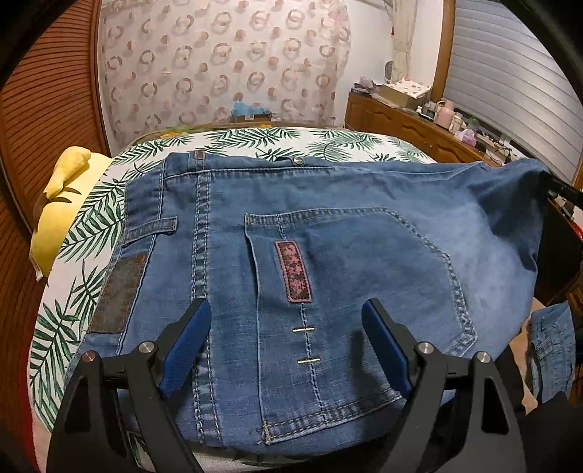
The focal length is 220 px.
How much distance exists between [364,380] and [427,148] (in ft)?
5.17

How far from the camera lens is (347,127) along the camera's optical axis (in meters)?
1.97

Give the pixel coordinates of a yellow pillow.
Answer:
[58,211]

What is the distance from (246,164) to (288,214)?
0.202 feet

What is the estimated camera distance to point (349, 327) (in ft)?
0.38

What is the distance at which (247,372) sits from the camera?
3.72 inches

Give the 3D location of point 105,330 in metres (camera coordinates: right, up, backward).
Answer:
(-0.108, -0.051, -0.096)

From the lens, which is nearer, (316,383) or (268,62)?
(316,383)

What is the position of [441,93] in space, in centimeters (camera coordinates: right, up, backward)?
(127.8, 124.4, -118.8)

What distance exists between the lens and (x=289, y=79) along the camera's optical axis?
1.57m

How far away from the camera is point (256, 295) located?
0.411ft

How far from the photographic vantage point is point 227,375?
91 millimetres

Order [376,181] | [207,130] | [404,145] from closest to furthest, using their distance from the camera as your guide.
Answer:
[376,181] < [404,145] < [207,130]

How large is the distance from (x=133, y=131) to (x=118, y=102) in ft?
1.09

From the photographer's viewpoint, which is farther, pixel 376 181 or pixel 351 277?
pixel 376 181

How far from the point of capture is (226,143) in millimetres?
323

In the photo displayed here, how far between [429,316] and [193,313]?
0.444 feet

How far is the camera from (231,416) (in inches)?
2.99

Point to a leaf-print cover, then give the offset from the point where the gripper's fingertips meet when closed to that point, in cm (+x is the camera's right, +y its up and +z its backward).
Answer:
(91, 233), offset (-19.6, 4.7, -3.5)
